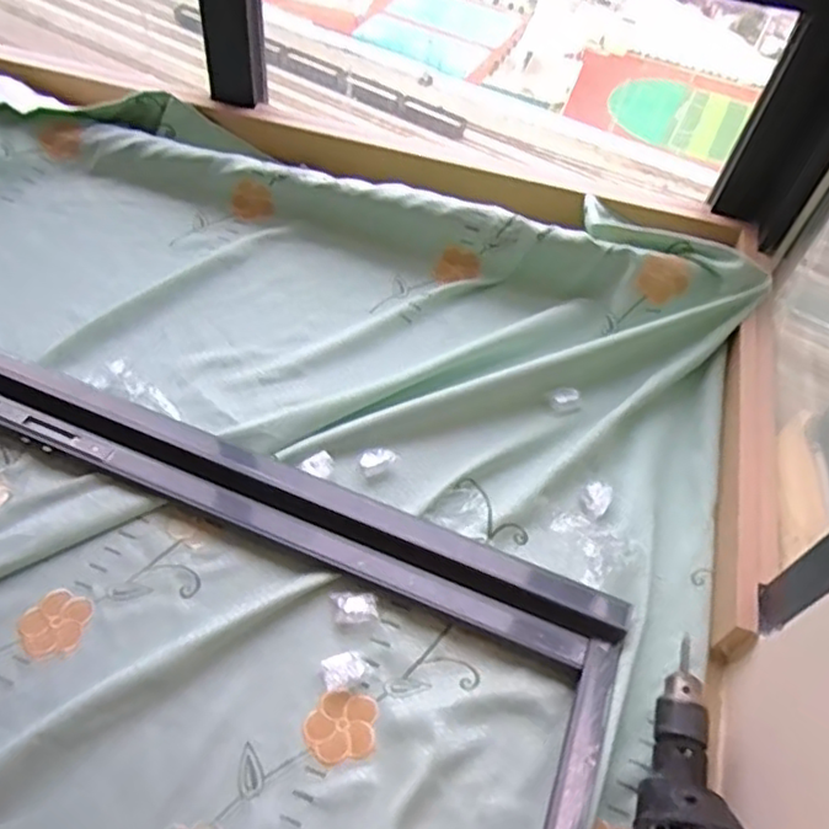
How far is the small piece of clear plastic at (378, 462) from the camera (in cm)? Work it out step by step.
Opposite edges: (359, 459), (398, 459)
Real size ≈ 4.1 cm
Size in the image = 398 - 359 = 39 px
Focal length ≈ 720 px
Distance from the camera = focal length * real size / size in the image = 720 * 4.1 / 39 = 75.7 cm
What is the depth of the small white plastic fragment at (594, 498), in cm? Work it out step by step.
Opposite edges: (596, 481), (596, 520)
Real size ≈ 4.0 cm
Size in the image = 520 - 481 = 39 px
Distance from the camera = focal length * real size / size in the image = 720 * 4.0 / 39 = 73.8 cm
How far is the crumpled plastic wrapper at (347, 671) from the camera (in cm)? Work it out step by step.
Opposite edges: (320, 667), (368, 667)
Real size ≈ 4.2 cm
Size in the image = 368 - 320 = 48 px
Distance from the camera = focal length * real size / size in the image = 720 * 4.2 / 48 = 63.0 cm
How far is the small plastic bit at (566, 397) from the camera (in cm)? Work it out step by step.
Opposite edges: (549, 398), (580, 398)
Real size ≈ 3.5 cm
Size in the image = 580 - 549 = 31 px
Distance from the camera = focal length * real size / size in the image = 720 * 3.5 / 31 = 81.3 cm
